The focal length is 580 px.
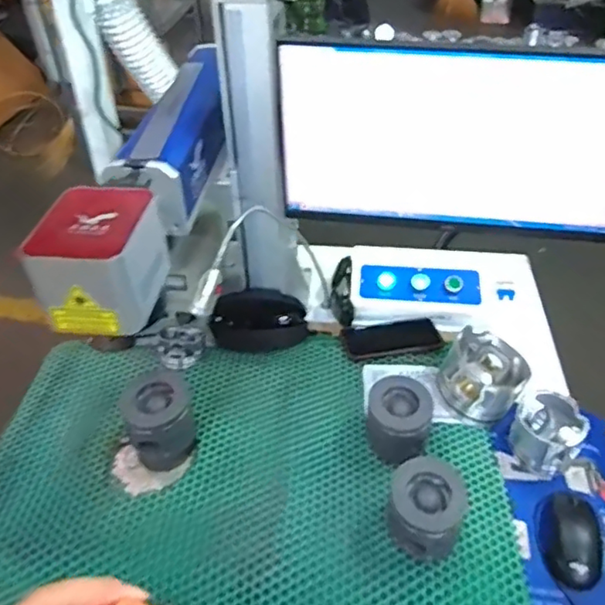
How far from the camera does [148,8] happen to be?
2.452 meters

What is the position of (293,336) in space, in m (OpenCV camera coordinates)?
(-0.014, 0.052, 1.018)

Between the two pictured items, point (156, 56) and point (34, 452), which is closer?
point (34, 452)

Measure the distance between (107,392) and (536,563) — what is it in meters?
0.640

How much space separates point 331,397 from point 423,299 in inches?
10.73

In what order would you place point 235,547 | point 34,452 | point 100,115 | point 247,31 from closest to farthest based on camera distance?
point 247,31 < point 235,547 < point 34,452 < point 100,115

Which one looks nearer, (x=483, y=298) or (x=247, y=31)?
(x=247, y=31)

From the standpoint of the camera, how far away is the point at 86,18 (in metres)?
0.875

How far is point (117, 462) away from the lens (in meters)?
0.855

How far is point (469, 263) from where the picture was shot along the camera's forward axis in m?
1.124

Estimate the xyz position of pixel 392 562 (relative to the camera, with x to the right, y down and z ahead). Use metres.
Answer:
(0.110, 0.306, 0.758)

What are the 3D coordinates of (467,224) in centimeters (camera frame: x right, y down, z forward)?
(25.2, -12.1, 86.8)

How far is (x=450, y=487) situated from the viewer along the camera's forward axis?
0.726 metres

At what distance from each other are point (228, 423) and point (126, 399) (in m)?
0.154

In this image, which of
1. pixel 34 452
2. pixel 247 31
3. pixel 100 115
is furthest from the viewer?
pixel 100 115

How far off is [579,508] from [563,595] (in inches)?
4.32

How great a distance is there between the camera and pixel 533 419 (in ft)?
2.857

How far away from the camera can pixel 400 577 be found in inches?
29.61

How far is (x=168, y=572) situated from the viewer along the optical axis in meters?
0.777

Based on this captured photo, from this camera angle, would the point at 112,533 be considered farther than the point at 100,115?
No

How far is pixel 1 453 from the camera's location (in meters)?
0.870

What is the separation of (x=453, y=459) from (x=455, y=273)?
1.163 ft

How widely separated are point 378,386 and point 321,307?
28.8cm
